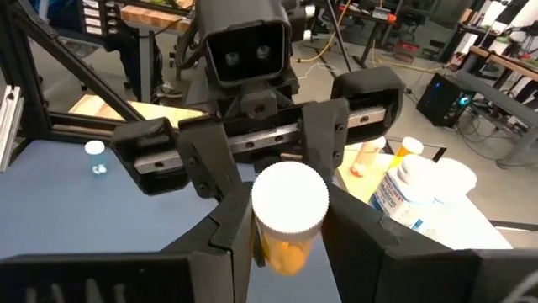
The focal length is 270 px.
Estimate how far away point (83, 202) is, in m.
0.43
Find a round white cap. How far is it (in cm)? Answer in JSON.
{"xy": [414, 146], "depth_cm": 36.2}
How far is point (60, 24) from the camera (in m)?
1.69
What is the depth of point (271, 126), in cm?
18.2
